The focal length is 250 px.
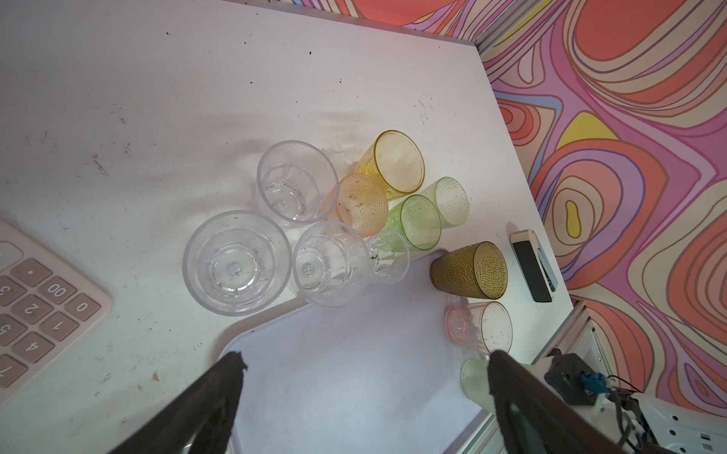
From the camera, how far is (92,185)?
0.244 metres

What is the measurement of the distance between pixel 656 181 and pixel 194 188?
2.738ft

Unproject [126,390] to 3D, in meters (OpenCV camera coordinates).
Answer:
(-0.214, 0.140, 0.227)

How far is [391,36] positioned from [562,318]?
0.721m

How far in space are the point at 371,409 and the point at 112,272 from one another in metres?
0.321

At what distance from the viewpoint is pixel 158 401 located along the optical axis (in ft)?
0.771

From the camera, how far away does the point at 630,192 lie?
1.844ft

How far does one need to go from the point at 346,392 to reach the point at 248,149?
31.6 centimetres

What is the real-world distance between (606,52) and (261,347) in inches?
32.74

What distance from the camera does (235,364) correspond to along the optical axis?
0.091 meters

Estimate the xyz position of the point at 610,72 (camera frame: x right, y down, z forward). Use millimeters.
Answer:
(528, -303, 545)

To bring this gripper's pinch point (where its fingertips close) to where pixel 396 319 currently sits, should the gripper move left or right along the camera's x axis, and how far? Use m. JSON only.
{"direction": "right", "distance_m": 0.047}

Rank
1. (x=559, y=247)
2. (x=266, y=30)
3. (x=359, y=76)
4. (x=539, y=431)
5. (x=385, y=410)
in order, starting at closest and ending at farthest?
(x=539, y=431) < (x=385, y=410) < (x=266, y=30) < (x=359, y=76) < (x=559, y=247)

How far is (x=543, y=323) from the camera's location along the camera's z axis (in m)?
0.570

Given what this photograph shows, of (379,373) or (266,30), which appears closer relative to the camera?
(379,373)

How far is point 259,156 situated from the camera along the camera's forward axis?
1.084 ft

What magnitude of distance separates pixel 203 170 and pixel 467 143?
1.698 ft

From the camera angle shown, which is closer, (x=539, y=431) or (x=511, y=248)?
(x=539, y=431)

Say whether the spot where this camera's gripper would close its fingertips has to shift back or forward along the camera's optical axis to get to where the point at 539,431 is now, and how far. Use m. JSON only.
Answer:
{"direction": "back", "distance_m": 0.025}

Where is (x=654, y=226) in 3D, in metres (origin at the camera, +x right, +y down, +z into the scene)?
(0.620, 0.007, 0.542)

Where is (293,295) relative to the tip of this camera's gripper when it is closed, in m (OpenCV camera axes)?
(-0.089, 0.033, 0.221)

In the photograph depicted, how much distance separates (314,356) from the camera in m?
0.310

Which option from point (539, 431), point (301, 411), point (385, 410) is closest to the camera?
point (539, 431)

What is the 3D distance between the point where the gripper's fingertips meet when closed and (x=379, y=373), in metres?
0.292

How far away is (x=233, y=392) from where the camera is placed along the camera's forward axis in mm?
89

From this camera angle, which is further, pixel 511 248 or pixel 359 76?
pixel 511 248

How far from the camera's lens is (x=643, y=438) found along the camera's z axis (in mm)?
241
